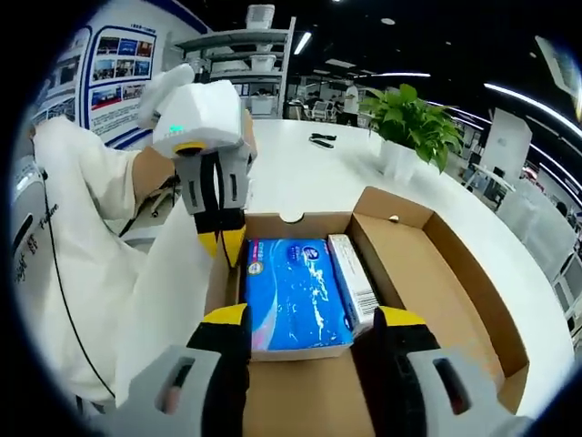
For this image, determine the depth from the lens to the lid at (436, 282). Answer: ~176 mm
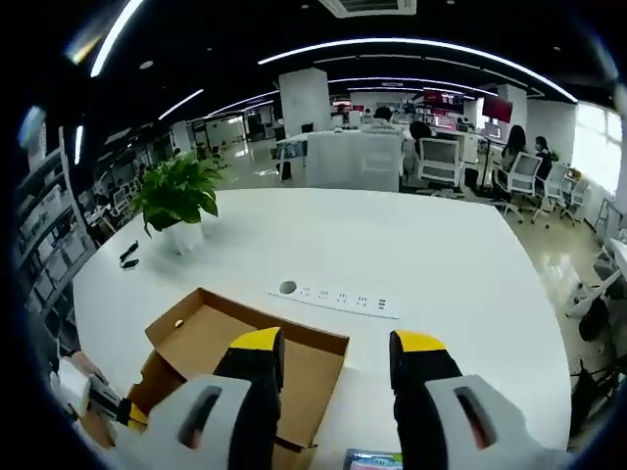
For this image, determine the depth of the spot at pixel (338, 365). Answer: ~251 mm
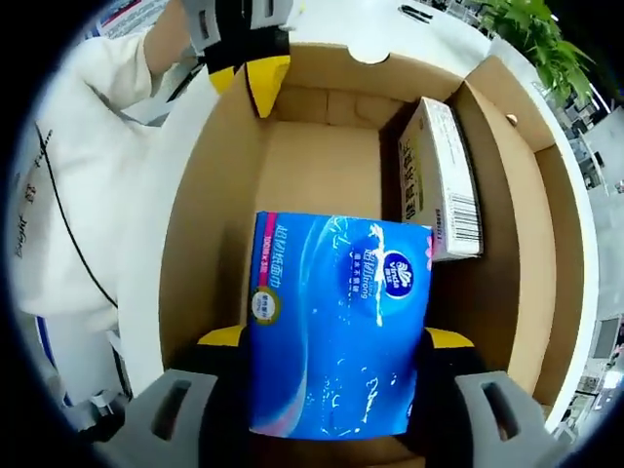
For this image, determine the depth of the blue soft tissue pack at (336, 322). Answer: ~85 mm
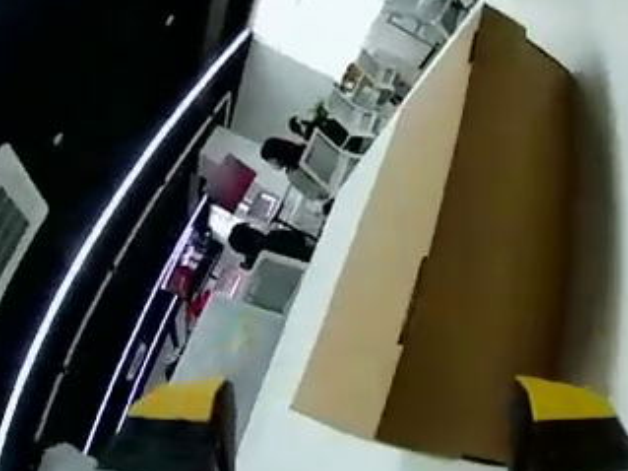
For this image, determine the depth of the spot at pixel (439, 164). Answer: ~211 mm
